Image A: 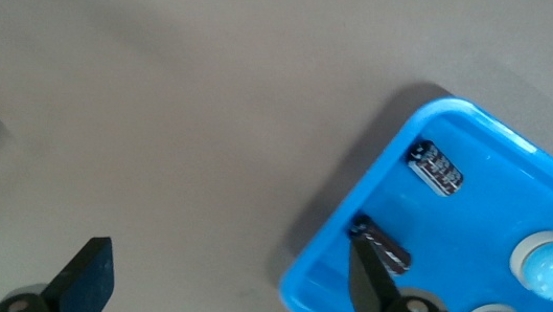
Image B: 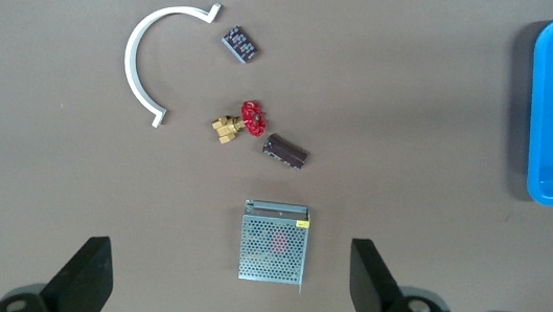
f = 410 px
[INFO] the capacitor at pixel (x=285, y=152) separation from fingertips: 43.2 cm
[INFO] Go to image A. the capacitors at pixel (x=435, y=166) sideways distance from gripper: 16.7 cm to the right
